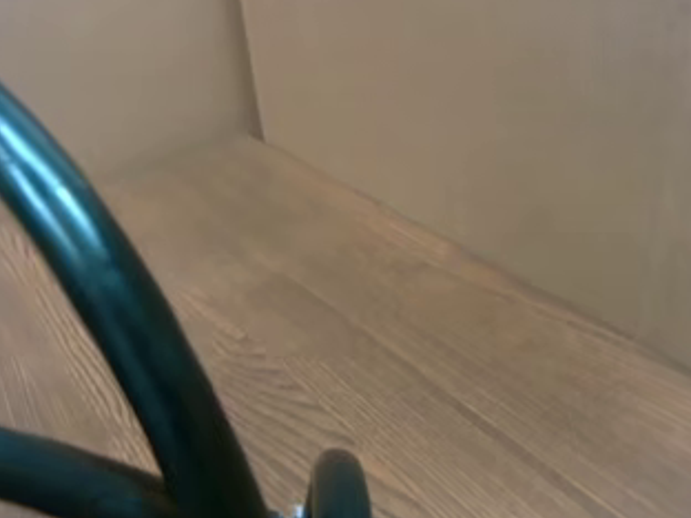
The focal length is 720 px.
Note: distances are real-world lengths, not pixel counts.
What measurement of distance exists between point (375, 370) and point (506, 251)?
19.7 cm

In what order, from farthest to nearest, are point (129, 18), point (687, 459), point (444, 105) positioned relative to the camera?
point (129, 18), point (444, 105), point (687, 459)

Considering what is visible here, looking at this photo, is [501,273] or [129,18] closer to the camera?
[501,273]

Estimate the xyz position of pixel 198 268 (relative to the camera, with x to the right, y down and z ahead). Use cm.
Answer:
(-16.7, 1.2, 82.1)

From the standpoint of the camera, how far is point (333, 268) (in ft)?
2.582

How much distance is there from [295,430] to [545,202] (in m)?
0.305

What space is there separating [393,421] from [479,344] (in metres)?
0.121

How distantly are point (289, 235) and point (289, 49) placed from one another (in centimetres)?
26.5

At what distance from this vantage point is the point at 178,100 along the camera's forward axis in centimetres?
108.5

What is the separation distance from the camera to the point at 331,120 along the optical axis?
0.928 metres

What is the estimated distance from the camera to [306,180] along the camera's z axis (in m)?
0.978

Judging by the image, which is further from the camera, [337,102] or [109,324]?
[337,102]

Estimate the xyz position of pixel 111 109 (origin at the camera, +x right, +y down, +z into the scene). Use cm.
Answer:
(-33.3, -21.2, 103.7)

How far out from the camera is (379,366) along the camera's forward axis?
642 mm

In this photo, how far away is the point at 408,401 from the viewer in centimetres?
60.2

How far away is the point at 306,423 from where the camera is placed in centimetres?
59.3

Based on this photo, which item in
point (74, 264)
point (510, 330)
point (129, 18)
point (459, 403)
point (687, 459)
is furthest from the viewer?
point (129, 18)

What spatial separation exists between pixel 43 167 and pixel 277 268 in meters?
0.736

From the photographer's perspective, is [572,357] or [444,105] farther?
[444,105]

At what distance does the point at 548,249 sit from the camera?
2.233ft

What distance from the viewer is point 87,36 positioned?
980 millimetres

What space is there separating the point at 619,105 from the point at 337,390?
1.067ft

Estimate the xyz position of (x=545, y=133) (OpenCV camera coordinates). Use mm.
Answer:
(175, -108, 632)
